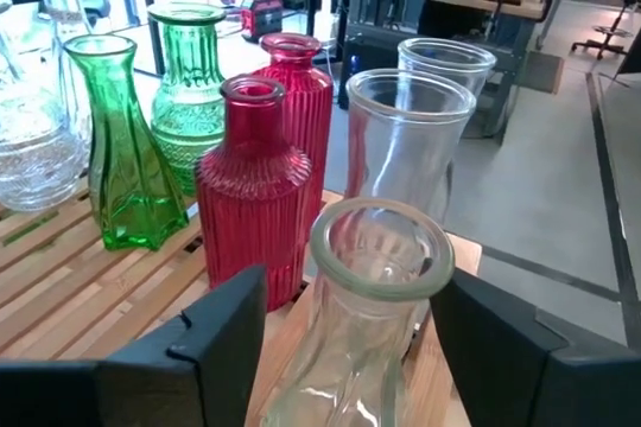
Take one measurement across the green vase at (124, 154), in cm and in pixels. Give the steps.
True size: about 13.1 cm
Edges: (95, 36), (147, 246)
Size in pixels = sqrt((147 - 95)^2 + (246 - 36)^2) = 216 px
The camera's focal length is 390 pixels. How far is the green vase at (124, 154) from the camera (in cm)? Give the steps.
Distance = focal length * true size / size in pixels = 390 * 13.1 / 216 = 23.7 cm
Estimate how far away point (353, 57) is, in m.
3.369
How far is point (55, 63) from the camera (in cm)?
27.5
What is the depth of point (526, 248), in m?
1.911
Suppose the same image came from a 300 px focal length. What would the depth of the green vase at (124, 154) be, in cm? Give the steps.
Distance = focal length * true size / size in pixels = 300 * 13.1 / 216 = 18.2 cm
